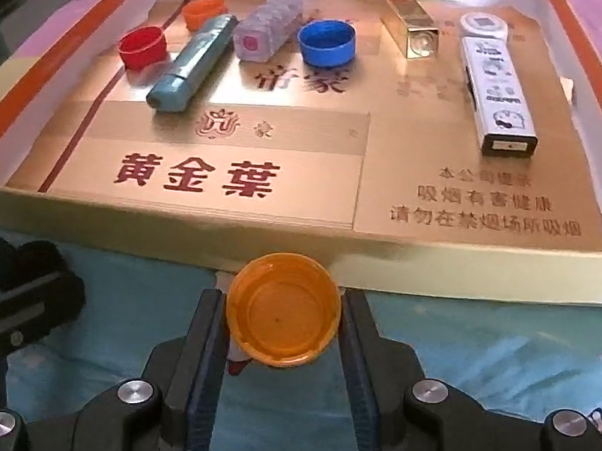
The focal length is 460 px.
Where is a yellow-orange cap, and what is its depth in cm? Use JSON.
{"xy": [281, 304], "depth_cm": 12.0}
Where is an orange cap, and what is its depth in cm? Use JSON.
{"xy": [206, 7], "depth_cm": 29.7}
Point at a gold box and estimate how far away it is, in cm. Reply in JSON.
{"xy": [414, 31], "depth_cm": 22.7}
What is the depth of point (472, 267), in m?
0.130
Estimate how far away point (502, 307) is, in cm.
13.9
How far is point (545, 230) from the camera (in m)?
0.159
